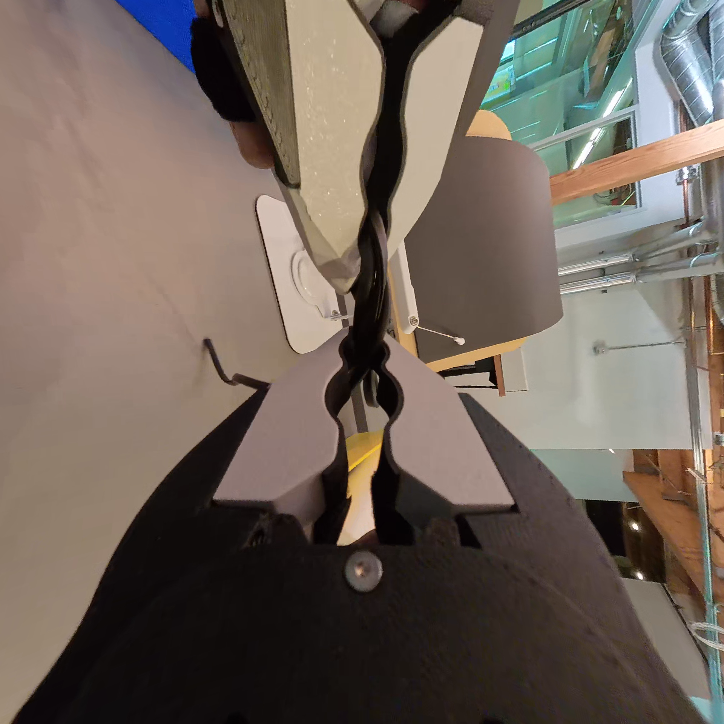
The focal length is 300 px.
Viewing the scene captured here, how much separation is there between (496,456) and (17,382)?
0.274m

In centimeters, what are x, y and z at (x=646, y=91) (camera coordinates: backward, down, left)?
(-290.1, -258.4, -272.1)

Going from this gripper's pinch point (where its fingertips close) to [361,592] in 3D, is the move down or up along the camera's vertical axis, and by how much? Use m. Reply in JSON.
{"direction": "down", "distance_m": 0.051}

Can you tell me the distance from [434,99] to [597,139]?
482.6 cm

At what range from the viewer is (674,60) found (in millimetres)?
2493

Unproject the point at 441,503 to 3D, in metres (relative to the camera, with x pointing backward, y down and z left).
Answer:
(-0.064, 0.030, -0.017)

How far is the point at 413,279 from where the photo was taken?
392 mm

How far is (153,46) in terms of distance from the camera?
0.300 m

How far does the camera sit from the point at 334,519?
331 millimetres

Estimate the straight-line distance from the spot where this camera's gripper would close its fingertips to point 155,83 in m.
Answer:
0.359

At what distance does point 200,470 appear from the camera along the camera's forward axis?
0.228ft

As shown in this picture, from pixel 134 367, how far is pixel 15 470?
3.66 inches

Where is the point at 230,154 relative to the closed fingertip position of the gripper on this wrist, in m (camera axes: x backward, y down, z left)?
(-0.225, -0.243, 0.164)

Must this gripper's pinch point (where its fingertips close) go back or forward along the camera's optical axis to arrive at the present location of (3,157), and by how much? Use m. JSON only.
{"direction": "forward", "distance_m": 0.043}

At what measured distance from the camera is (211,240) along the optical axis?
33.6 cm

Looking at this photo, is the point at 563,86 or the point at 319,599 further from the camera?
the point at 563,86

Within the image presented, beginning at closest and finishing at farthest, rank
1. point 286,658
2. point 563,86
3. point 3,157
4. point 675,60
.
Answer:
point 286,658 < point 3,157 < point 675,60 < point 563,86

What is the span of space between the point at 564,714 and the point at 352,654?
1.05 inches

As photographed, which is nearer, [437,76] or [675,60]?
[437,76]

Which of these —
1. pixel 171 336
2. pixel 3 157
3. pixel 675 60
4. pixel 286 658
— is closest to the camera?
pixel 286 658

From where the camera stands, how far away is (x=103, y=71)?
25.7 cm

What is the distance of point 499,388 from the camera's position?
5.382 ft

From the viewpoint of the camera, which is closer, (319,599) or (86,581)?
(319,599)

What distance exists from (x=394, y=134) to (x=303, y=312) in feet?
1.250

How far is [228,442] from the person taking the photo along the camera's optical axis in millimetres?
76

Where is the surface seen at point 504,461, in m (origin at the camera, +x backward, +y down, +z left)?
(-0.073, 0.024, -0.034)

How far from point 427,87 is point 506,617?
132 mm
